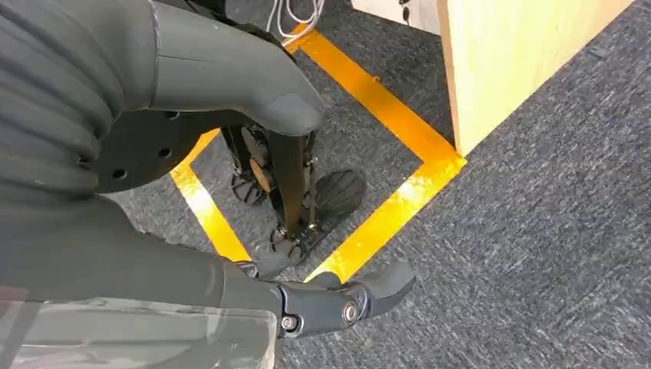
Operator: What is the direct line distance between the surface at (x=626, y=65) and the surface at (x=596, y=38)?
Robot: 0.075 meters.
Operator: Determine the additional camera distance of the surface at (x=626, y=65) over the surface at (x=454, y=84).
Robot: 0.169 meters.
Operator: dist the surface at (x=422, y=187) to the surface at (x=454, y=84)?
Robot: 0.274 meters.
Operator: At what distance from the camera does the surface at (x=554, y=182) appear?
Robot: 0.576 meters.
Operator: Need the camera-distance difference: the surface at (x=280, y=21) minus the surface at (x=441, y=98).
Robot: 0.235 meters.
Operator: Can you tell how far the surface at (x=422, y=187) is from the camera?
Robot: 0.656 meters.
Operator: how far is the surface at (x=554, y=182) from the surface at (x=441, y=98) in real life
Robot: 0.267 meters.
Operator: the depth at the surface at (x=596, y=38)?
Robot: 0.615 meters.
